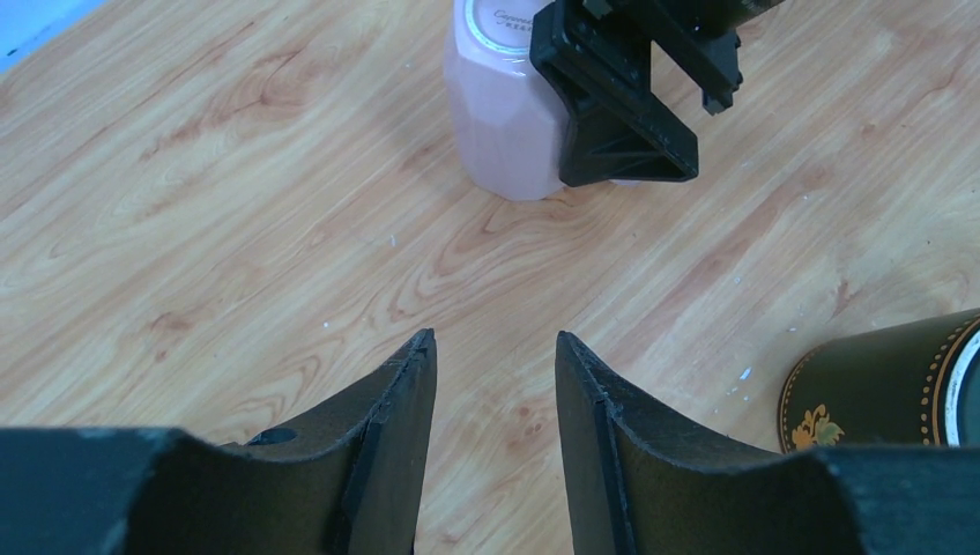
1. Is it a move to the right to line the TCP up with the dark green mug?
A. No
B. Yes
B
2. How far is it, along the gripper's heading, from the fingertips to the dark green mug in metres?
0.010 m.
